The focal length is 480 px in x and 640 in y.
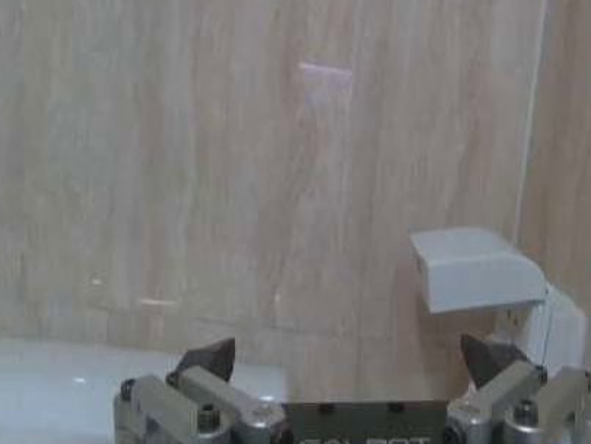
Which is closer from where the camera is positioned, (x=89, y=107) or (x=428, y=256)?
(x=428, y=256)

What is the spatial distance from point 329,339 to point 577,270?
27.3 centimetres

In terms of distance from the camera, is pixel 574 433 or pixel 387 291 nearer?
pixel 574 433

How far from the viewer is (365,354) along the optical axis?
55.9 centimetres

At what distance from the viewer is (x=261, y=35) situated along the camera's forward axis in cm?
52.6

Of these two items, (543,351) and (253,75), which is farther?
(253,75)

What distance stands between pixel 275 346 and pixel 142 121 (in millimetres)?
245

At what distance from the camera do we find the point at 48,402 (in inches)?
15.15

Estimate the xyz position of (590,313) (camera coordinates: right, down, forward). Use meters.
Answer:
(0.268, 0.062, 0.405)

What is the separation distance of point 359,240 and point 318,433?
42.3 cm

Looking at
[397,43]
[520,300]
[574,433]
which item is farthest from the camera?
[397,43]

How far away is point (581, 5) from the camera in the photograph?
45.1cm

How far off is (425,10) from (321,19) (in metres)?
0.120

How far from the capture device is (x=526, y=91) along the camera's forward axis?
52.9 cm

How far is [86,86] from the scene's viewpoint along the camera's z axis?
0.534 metres

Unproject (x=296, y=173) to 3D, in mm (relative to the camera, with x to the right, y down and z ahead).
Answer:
(3, -43, 541)

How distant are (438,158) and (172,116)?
1.006 ft

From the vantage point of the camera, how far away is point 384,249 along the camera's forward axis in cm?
54.8

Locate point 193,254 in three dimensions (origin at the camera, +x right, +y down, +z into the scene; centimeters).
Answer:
(-11.7, 2.8, 55.2)

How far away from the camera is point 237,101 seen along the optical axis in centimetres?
53.4

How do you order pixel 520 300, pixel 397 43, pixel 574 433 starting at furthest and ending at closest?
pixel 397 43 → pixel 520 300 → pixel 574 433

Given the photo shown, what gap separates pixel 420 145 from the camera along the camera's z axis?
1.759ft

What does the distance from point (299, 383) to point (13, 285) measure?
0.338 metres
